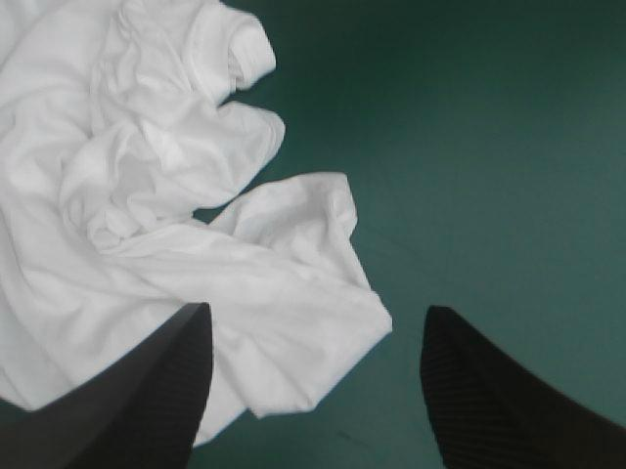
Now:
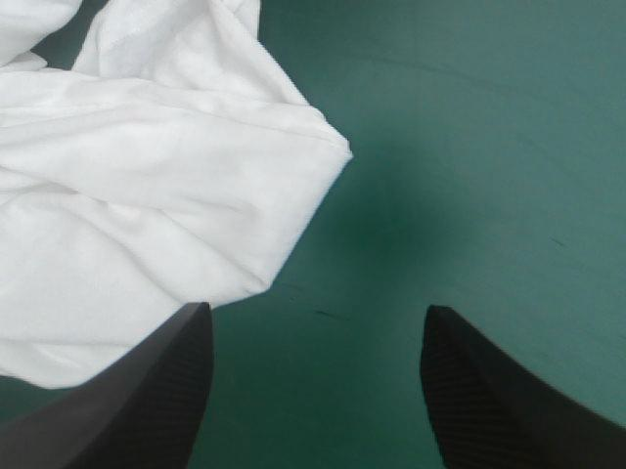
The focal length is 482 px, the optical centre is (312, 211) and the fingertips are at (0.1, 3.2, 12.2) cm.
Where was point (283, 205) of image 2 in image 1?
[342, 353]
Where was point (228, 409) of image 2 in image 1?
out of view
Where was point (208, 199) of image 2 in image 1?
[293, 339]
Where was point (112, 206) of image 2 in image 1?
[220, 326]
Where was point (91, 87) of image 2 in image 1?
[230, 245]
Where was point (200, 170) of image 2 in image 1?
[290, 316]
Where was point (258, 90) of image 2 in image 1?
[341, 273]
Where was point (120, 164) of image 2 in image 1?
[235, 300]
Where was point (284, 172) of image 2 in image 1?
[348, 331]
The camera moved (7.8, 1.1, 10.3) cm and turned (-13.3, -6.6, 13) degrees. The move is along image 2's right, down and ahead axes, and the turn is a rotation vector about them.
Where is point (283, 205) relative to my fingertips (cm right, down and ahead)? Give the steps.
In image 1: (342, 353)
Lens distortion: small
Without the rotation = (342, 353) rotated by (13.3, 6.6, -13) degrees = (414, 223)
Shift in x = 414 - 283 = 131 px
Pixels from centre = 414 - 312 = 102 px
Depth = (focal length * move right - pixels from centre * move ahead) / shift = (482 * 7.8 - 102 * 10.3) / 131 = (3759.6 - 1050.6) / 131 = 2709 / 131 = 20.7 cm
Right of the camera = (x - centre x) * depth / focal length = (283 - 312) * 20.7 / 482 = -1.2 cm
Down from the camera = (y - centre y) * depth / focal length = (205 - 211) * 20.7 / 482 = -0.3 cm
Offset = (right, down, depth) - fingertips = (-1.2, -0.3, 20.7) - (0.1, 3.2, 12.2) = (-1.3, -3.5, 8.5) cm
Between the fingers? no
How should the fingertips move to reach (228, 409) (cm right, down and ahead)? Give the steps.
In image 1: out of view, so can't triangulate
Depth by eye ~ 23.9 cm
Right of the camera = (x - centre x) * depth / focal length = (228 - 312) * 23.9 / 482 = -4.2 cm
Down from the camera = (y - centre y) * depth / focal length = (409 - 211) * 23.9 / 482 = 9.8 cm
Offset = (right, down, depth) - fingertips = (-4.2, 9.8, 23.9) - (0.1, 3.2, 12.2) = (-4.3, 6.6, 11.7) cm
Between the fingers? no
